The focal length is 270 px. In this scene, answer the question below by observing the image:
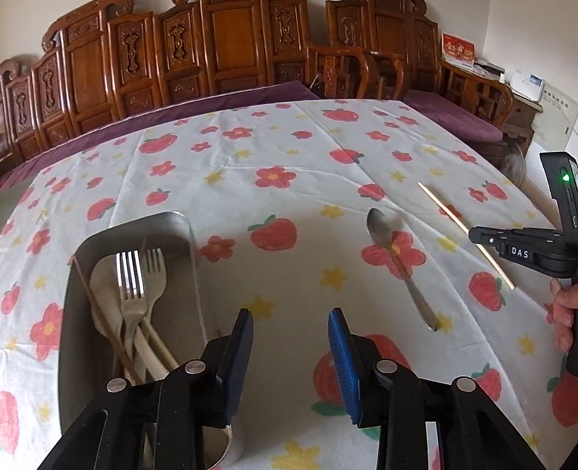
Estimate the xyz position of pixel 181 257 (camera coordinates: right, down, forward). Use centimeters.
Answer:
(-10.7, 2.2, 25.2)

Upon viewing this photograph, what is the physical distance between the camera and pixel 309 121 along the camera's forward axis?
0.501 metres

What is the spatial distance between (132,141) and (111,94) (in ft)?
2.529

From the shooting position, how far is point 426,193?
1.104 ft

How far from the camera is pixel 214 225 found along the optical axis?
0.955 ft

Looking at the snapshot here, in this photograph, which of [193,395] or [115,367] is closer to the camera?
[193,395]

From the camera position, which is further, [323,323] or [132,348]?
[323,323]

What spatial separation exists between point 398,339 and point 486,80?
4.591 feet

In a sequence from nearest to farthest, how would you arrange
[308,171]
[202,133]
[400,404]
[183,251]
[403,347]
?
[400,404] → [403,347] → [183,251] → [308,171] → [202,133]

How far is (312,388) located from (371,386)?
0.120 metres

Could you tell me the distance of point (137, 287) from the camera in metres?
0.190

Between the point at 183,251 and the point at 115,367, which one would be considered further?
the point at 183,251

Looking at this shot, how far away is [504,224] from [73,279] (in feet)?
1.694

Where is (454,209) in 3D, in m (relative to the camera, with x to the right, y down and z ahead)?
(0.224, -0.037, 0.314)

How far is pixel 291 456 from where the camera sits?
0.135 metres

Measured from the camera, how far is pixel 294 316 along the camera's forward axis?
0.213 meters

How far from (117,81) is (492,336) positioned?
1432 millimetres

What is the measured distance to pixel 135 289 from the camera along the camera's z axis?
190 mm

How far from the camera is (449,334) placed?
194 millimetres

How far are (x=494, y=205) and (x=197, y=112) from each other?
36.98 inches

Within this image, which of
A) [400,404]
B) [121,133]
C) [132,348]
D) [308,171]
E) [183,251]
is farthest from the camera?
[121,133]

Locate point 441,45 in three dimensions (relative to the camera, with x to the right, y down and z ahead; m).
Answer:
(0.895, -1.147, 1.105)

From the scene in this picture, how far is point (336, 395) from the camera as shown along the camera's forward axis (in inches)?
6.54
